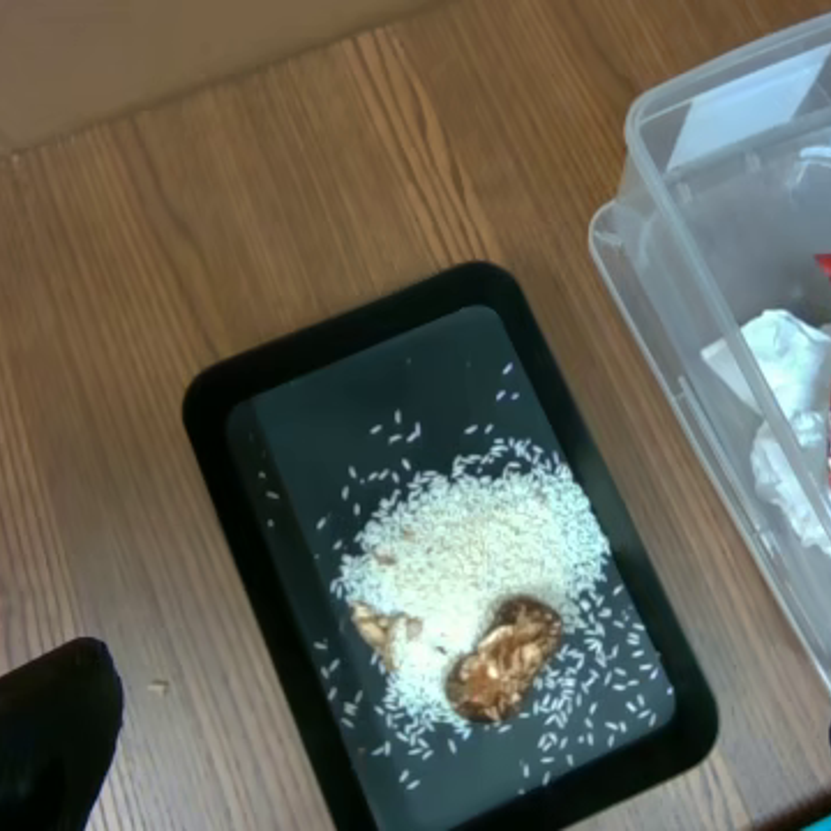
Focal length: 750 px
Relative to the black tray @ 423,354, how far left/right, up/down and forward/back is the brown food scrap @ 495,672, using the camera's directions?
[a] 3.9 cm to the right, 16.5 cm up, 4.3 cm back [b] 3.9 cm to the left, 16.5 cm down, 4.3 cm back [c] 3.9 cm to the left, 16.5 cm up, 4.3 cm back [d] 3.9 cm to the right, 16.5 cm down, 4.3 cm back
d
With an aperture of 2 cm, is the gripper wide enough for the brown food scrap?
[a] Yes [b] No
b
